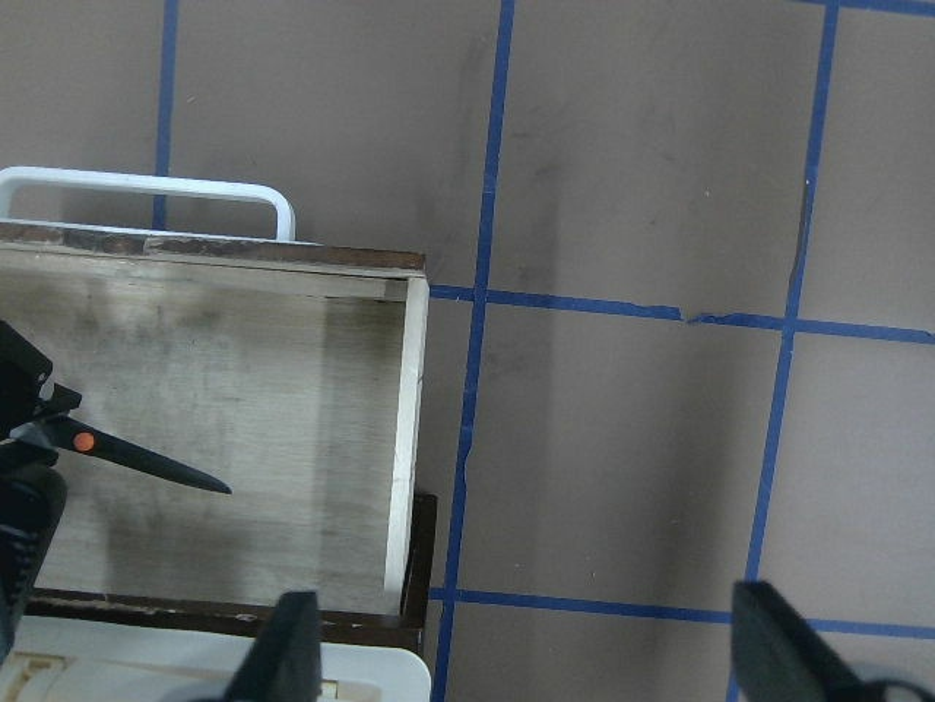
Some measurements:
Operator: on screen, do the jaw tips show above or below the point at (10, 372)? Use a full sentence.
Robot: In the image, the jaw tips are below the point at (10, 372).
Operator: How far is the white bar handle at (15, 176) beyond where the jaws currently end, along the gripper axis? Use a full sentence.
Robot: In the pointing direction, the distance still to close between the jaws and the white bar handle at (15, 176) is 8.8 inches.
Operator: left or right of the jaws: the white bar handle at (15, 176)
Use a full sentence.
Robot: Horizontally, the white bar handle at (15, 176) is offset from the gripper to the left.
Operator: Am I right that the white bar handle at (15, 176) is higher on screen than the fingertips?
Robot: Yes.
